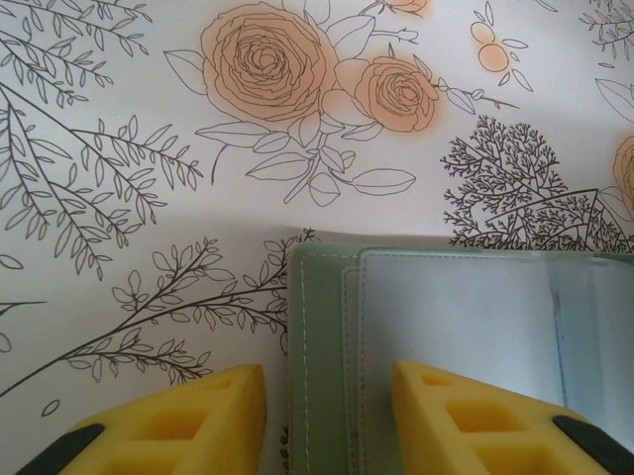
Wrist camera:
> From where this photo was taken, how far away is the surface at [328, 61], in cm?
11.8 centimeters
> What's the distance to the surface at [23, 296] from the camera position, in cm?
8.6 centimeters
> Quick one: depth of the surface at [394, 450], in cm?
9.5 centimeters
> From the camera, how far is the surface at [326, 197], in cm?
10.9 centimeters
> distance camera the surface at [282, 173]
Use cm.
10.7 centimeters
